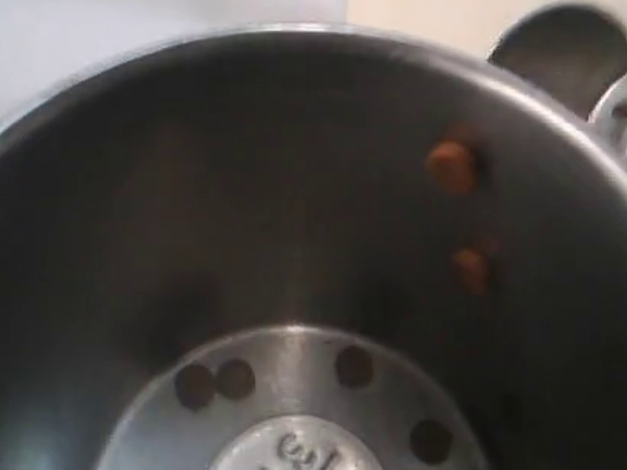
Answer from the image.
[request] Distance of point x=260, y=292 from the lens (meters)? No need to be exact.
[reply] 0.11m or so.
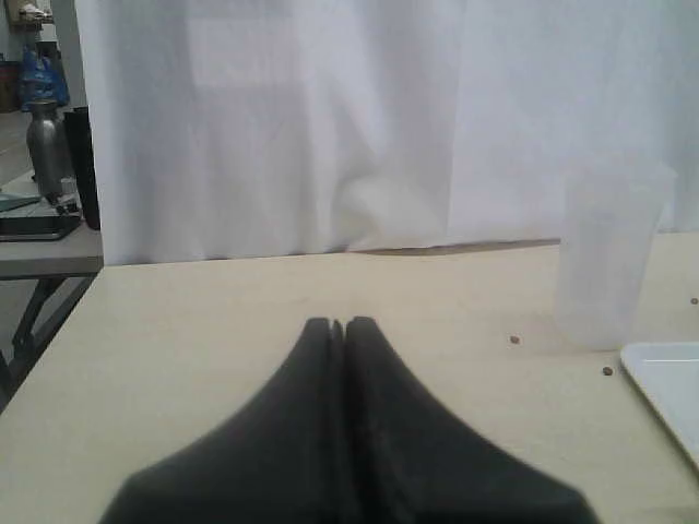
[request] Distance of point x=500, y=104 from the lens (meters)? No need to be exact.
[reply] 0.65m or so.
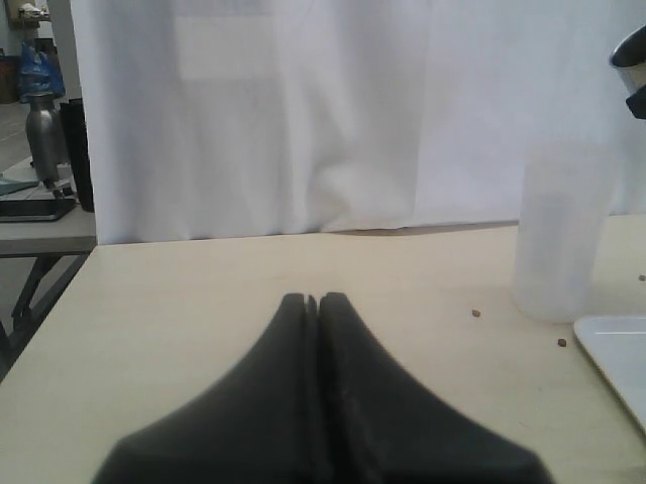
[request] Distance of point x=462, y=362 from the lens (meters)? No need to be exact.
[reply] 0.46m or so.
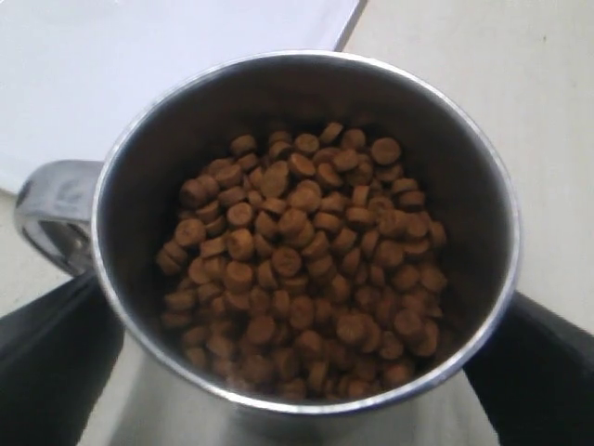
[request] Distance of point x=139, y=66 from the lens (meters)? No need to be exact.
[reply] 0.22m or so.
